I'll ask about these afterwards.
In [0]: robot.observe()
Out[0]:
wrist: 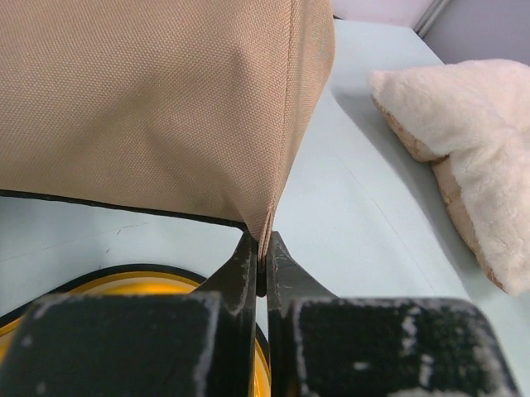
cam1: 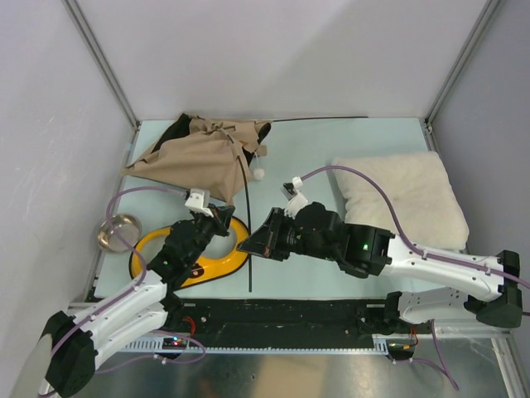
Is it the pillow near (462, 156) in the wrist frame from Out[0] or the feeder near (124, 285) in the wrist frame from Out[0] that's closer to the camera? The feeder.
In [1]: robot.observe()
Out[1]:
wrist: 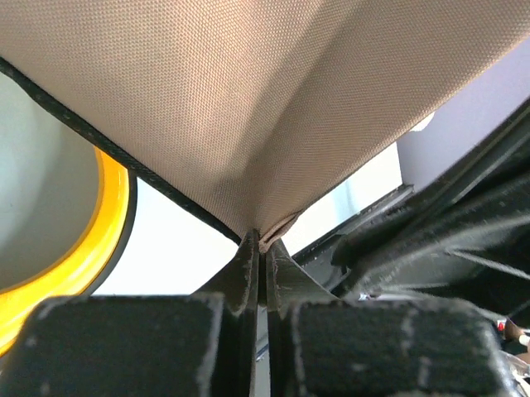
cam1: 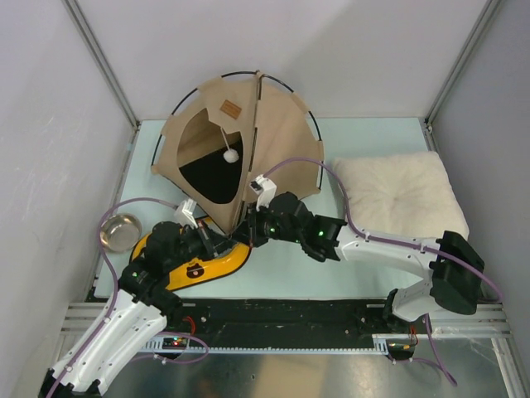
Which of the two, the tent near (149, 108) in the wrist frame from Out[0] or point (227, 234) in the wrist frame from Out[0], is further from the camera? Point (227, 234) in the wrist frame from Out[0].
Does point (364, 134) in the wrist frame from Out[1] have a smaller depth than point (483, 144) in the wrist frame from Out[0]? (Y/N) Y.
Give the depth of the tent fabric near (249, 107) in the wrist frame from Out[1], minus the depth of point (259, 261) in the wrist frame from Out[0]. 2.2 centimeters.
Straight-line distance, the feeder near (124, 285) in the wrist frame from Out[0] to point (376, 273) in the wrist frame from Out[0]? 25.7 centimeters.
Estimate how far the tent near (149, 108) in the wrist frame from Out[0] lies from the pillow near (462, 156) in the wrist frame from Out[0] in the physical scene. 40.6 centimeters.
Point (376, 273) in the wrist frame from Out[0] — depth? 35.9 centimeters.
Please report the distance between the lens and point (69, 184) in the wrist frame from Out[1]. 23.2 centimeters.
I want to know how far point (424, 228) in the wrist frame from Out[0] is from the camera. 42.3 centimeters.
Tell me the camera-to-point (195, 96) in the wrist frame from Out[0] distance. 11.5 centimeters.
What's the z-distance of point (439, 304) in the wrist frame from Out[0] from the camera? 3.4 centimeters.
